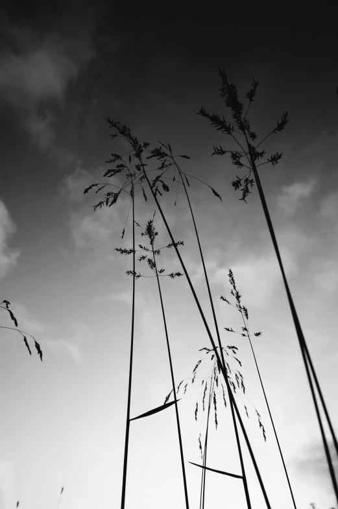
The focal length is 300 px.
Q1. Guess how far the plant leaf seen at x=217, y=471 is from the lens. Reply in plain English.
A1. Estimated at 0.397 meters.

